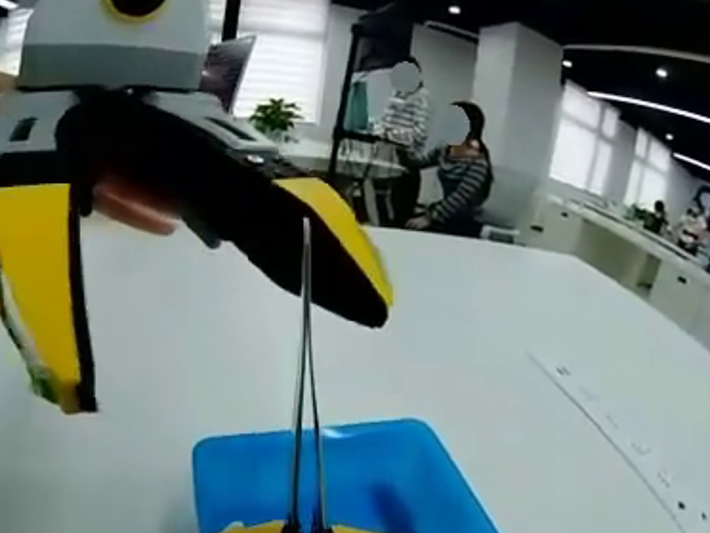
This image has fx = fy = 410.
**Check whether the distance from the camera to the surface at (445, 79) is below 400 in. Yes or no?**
Yes

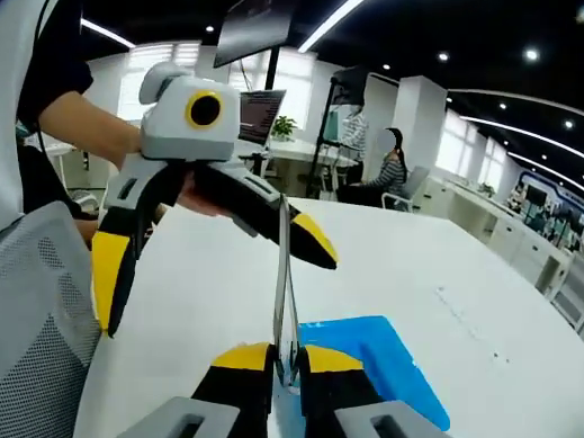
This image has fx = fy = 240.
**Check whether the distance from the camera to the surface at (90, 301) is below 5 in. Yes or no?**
No

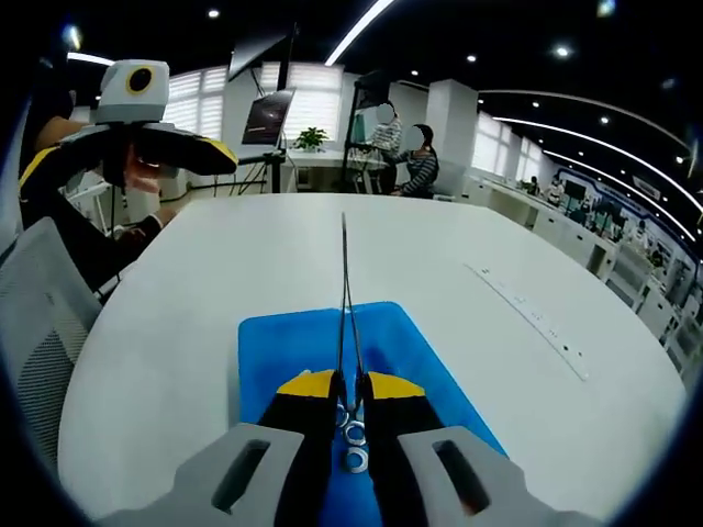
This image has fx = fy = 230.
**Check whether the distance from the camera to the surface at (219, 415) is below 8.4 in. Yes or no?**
Yes

